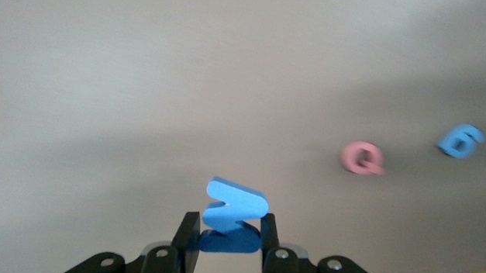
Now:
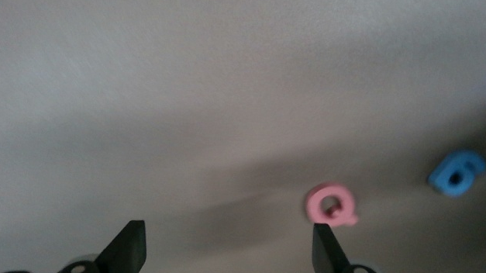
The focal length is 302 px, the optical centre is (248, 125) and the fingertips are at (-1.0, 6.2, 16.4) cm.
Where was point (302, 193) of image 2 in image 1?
[340, 147]
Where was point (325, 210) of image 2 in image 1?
[358, 162]
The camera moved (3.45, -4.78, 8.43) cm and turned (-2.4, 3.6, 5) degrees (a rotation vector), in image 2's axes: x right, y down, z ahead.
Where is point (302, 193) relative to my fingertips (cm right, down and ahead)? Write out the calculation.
In image 1: (340, 147)
Lens distortion: small
With the camera's turn undone = (340, 147) rotated by (2.4, -3.6, -5) degrees = (320, 127)
Parallax in y = 127 - 193 = -66 px
Pixels from centre = 127 - 125 = 2 px
Depth = (focal length · move down - pixels from centre · move ahead) / parallax = (302 · (-4.78) - 2 · 8.43) / (-66) = (-1443.56 - 16.86) / (-66) = -1460.42 / (-66) = 22.1 cm
Right of the camera = (x - centre x) · depth / focal length = (302 - 248) · 22.1 / 302 = 4.0 cm
Down from the camera = (y - centre y) · depth / focal length = (193 - 125) · 22.1 / 302 = 5.0 cm
Offset = (right, down, depth) - fingertips = (4.0, 5.0, 22.1) - (-1.0, 6.2, 16.4) = (5.0, -1.2, 5.7) cm
Between the fingers? no
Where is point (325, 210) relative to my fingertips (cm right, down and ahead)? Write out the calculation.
In image 1: (358, 162)
Lens distortion: small
With the camera's turn undone = (358, 162) rotated by (2.4, -3.6, -5) degrees = (339, 140)
Parallax in y = 140 - 210 = -70 px
Pixels from centre = 140 - 125 = 15 px
Depth = (focal length · move down - pixels from centre · move ahead) / parallax = (302 · (-4.78) - 15 · 8.43) / (-70) = (-1443.56 - 126.45) / (-70) = -1570.01 / (-70) = 22.4 cm
Right of the camera = (x - centre x) · depth / focal length = (325 - 248) · 22.4 / 302 = 5.7 cm
Down from the camera = (y - centre y) · depth / focal length = (210 - 125) · 22.4 / 302 = 6.3 cm
Offset = (right, down, depth) - fingertips = (5.7, 6.3, 22.4) - (-1.0, 6.2, 16.4) = (6.7, 0.1, 6.0) cm
Between the fingers? no
